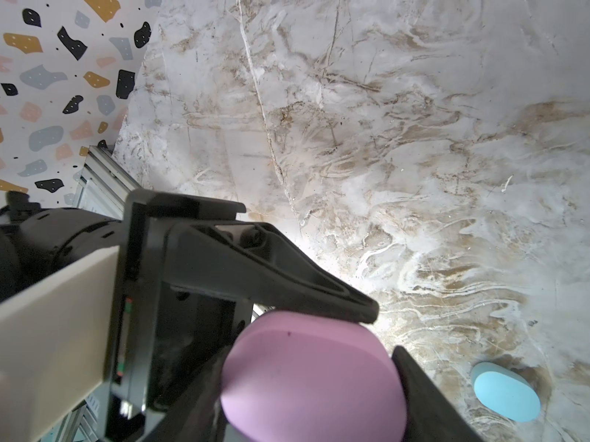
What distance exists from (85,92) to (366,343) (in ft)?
2.213

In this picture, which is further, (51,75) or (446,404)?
(51,75)

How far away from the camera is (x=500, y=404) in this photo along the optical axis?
250 mm

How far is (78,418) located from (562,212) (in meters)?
0.995

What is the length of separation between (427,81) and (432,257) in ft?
0.654

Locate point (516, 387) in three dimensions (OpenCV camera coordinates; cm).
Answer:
(23.2, 16.3, 24.4)

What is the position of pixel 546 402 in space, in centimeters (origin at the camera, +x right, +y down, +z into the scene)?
(27.5, 18.6, 25.2)

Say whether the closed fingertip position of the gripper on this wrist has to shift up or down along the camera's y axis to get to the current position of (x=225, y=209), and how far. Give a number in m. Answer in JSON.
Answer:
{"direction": "up", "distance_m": 0.055}

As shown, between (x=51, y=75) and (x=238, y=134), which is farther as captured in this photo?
(x=51, y=75)

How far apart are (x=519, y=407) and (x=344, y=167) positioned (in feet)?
1.032

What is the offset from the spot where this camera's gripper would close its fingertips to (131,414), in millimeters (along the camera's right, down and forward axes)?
(-71, 24, 11)

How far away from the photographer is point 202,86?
1.420ft

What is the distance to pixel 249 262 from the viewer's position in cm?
9.2

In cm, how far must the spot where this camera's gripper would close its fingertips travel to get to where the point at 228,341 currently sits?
5.4

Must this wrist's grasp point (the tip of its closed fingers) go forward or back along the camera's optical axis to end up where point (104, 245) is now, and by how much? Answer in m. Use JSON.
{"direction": "forward", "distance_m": 0.039}

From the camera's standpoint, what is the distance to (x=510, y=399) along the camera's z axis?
246 mm

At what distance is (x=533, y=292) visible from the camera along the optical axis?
0.826ft

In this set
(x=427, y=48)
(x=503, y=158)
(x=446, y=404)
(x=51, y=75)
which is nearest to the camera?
(x=446, y=404)

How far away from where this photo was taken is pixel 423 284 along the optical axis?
0.298 meters

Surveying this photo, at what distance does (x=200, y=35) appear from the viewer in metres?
0.429

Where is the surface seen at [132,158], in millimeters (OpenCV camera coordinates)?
(-322, -118, 518)

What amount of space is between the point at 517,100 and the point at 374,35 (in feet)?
0.596

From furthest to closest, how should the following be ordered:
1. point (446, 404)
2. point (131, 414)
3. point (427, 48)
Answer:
point (427, 48) → point (131, 414) → point (446, 404)

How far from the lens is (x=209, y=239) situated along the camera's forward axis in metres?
0.093

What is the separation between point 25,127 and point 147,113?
0.209m

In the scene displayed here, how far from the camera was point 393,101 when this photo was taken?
0.303 metres
